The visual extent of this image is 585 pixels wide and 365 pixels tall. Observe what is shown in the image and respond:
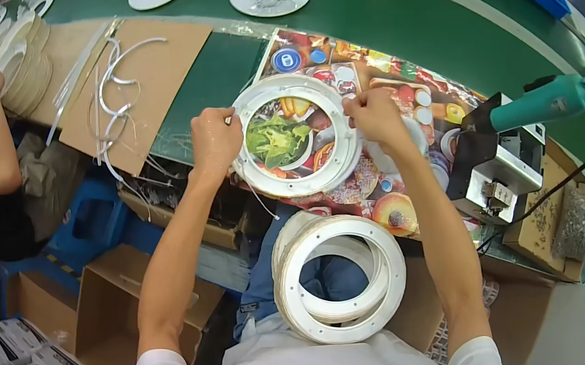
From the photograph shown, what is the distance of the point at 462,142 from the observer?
1.590ft

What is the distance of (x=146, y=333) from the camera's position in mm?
293

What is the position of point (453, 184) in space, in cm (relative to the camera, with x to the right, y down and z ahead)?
(30.1, 0.1, 46.5)

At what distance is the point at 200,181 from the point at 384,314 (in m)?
0.353

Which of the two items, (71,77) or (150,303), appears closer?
(150,303)

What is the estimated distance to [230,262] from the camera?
43.00 inches

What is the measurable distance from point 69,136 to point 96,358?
2.669ft

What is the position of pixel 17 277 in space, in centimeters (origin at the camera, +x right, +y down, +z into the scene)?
(-162.1, 56.1, 99.0)

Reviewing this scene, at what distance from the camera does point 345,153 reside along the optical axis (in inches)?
18.77

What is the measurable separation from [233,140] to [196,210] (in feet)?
0.352

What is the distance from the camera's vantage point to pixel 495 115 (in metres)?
0.284

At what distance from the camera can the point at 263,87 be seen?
469 mm

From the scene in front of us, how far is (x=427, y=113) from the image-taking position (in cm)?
49.8

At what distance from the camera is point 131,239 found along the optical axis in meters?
1.026

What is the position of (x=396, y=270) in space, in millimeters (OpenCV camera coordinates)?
(175, 143, 429)

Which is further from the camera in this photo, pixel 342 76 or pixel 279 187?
pixel 342 76

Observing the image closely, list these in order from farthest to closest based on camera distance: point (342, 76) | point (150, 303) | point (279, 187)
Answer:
point (342, 76) > point (279, 187) > point (150, 303)

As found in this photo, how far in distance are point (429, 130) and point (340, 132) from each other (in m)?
0.184

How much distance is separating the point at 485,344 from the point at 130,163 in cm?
63.6

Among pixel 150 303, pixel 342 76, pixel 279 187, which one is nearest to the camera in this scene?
pixel 150 303

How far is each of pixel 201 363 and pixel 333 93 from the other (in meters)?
0.842

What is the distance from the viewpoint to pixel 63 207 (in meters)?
0.725
